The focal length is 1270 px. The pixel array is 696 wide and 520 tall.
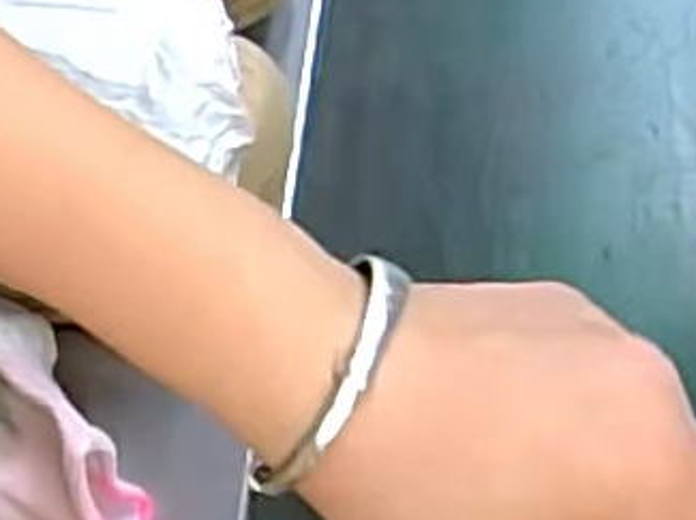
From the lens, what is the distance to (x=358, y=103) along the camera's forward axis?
19.61 inches

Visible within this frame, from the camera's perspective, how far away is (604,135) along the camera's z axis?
1.613 ft

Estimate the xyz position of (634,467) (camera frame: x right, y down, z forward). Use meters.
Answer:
(0.058, 0.042, 0.261)

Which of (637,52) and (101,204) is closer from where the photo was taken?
(101,204)

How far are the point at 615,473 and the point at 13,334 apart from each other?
0.712 feet

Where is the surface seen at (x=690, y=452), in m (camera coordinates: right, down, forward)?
(0.070, 0.039, 0.261)

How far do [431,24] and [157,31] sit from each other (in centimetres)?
15.7

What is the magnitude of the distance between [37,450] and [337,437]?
0.171 meters

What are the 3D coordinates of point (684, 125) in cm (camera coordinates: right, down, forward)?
(12.9, -5.2, 49.4)

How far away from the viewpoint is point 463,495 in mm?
265

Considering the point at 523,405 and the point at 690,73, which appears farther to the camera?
the point at 690,73

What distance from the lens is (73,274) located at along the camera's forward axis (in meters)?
0.254

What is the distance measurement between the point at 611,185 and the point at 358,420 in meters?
0.251

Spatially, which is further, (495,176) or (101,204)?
(495,176)

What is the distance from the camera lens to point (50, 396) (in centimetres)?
38.8

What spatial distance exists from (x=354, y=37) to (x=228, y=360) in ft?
0.907

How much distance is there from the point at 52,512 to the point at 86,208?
0.178m

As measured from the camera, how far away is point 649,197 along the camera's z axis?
0.483 metres

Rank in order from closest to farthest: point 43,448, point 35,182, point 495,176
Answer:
point 35,182 < point 43,448 < point 495,176

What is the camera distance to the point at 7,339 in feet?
1.318

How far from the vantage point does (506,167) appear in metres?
0.488

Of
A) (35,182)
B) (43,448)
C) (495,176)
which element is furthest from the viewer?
(495,176)

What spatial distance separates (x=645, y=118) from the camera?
0.496m
